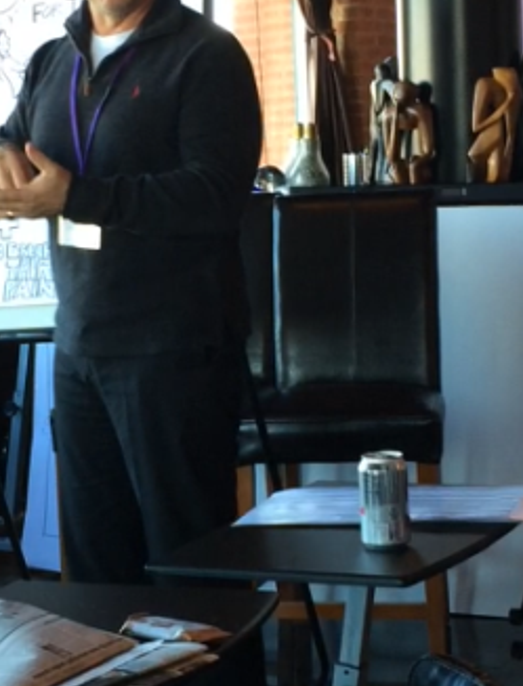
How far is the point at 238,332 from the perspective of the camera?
103 inches

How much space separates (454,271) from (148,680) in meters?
2.45

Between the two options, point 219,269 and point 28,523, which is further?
point 28,523

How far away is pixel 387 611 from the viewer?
3371 millimetres

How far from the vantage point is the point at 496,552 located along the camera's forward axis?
3.79 metres

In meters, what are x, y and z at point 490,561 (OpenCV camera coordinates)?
(0.51, 0.49, 3.81)

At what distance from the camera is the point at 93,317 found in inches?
100

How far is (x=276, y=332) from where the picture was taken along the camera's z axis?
380 centimetres

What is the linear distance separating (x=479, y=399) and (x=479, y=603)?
462 millimetres

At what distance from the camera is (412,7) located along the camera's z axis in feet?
14.3

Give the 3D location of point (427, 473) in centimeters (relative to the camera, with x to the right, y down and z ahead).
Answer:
(35, 27, 353)

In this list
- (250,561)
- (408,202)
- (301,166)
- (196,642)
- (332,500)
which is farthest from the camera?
(301,166)

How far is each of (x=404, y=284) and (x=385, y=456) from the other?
5.42 ft

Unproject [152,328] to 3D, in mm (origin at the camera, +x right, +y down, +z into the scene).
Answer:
(-165, -22, 2520)

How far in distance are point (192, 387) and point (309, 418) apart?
0.94m

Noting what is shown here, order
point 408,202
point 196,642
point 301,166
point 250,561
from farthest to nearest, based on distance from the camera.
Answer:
point 301,166, point 408,202, point 250,561, point 196,642

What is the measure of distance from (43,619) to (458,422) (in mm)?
2269

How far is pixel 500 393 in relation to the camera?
3.77m

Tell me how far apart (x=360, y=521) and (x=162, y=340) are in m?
0.48

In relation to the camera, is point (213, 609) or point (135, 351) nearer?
point (213, 609)

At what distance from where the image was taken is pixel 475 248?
385 centimetres

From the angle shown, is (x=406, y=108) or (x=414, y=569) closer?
(x=414, y=569)

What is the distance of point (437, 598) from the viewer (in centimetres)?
326
